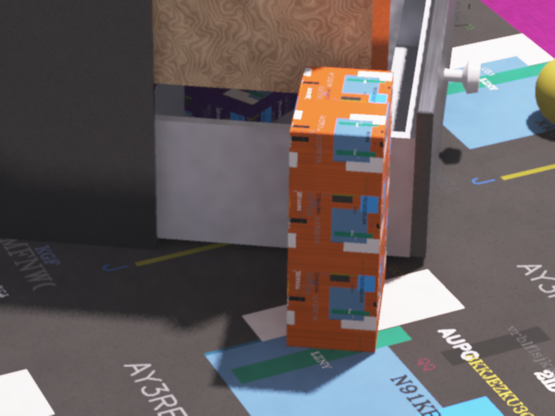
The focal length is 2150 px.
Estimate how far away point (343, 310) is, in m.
1.494
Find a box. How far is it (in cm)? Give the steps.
Location: (338, 208)
Opposite edges: (331, 348), (343, 69)
Size in pixels = sqrt((343 - 331)**2 + (348 - 69)**2) = 279 px
Actual size ~ 19.6 cm
Depth = focal length * actual size / size in pixels = 2150 * 19.6 / 279 = 151.0 cm
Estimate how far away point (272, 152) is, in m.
1.578
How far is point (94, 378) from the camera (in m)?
1.480
